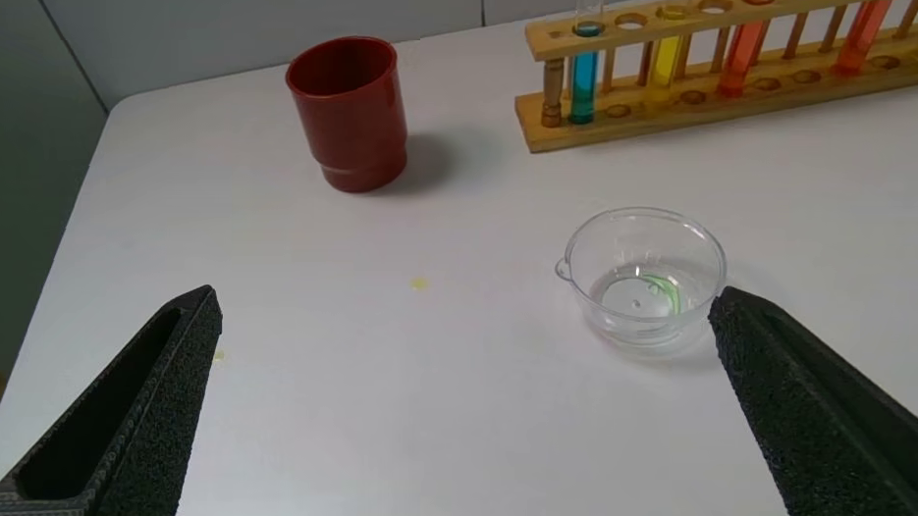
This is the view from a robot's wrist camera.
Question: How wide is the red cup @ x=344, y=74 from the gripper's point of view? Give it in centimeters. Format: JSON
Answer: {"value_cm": 7.3}

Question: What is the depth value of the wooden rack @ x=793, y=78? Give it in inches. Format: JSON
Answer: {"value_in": 19.5}

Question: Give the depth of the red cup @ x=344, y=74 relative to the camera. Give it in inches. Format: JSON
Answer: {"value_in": 19.5}

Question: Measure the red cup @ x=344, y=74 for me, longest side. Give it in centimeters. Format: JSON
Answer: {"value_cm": 11.5}

